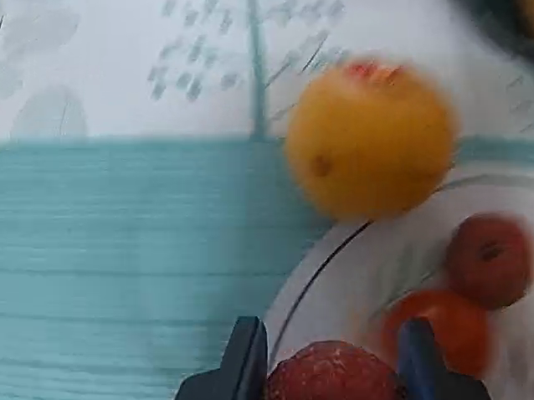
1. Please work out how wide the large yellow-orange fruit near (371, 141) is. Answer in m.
0.052 m
